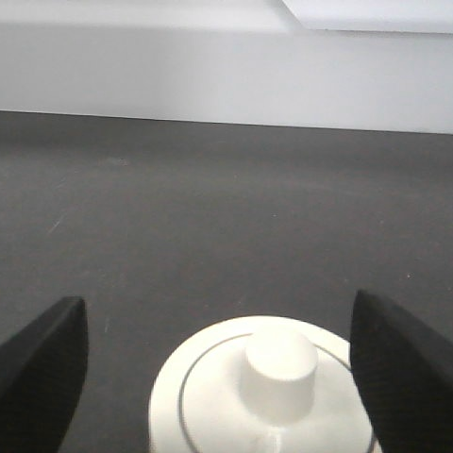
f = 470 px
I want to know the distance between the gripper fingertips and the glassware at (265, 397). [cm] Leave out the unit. 3.5
